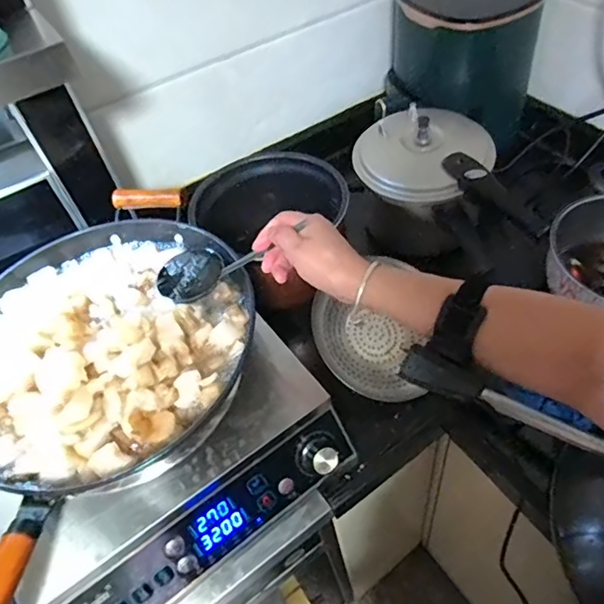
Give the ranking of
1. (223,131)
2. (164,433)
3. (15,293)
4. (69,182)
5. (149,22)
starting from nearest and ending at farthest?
1. (164,433)
2. (15,293)
3. (149,22)
4. (69,182)
5. (223,131)

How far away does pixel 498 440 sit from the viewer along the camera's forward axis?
0.675m

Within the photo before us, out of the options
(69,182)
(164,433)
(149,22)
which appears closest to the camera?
(164,433)

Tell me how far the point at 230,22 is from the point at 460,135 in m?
0.406

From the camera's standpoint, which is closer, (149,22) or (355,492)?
(355,492)

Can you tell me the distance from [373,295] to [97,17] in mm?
565

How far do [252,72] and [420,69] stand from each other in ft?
0.981

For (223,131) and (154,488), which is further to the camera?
(223,131)

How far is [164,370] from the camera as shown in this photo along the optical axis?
0.561 meters

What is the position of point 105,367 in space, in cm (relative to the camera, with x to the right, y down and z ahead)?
(-20.0, 6.6, 54.8)

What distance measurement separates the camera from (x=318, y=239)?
0.482 meters

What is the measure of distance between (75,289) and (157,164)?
31.3 cm

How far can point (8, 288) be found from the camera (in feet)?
2.184

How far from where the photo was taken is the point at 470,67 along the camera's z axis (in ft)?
2.756

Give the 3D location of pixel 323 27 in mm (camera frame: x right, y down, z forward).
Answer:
(39, -482, 885)

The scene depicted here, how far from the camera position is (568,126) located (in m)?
0.951

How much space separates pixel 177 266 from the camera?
25.55 inches

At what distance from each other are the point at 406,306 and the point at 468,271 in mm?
338

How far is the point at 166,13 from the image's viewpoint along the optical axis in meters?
0.750

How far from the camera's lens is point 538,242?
70.0 cm

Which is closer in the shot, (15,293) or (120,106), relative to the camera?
(15,293)

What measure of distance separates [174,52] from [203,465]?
1.986ft

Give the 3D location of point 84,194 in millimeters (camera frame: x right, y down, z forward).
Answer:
(-338, -170, 828)
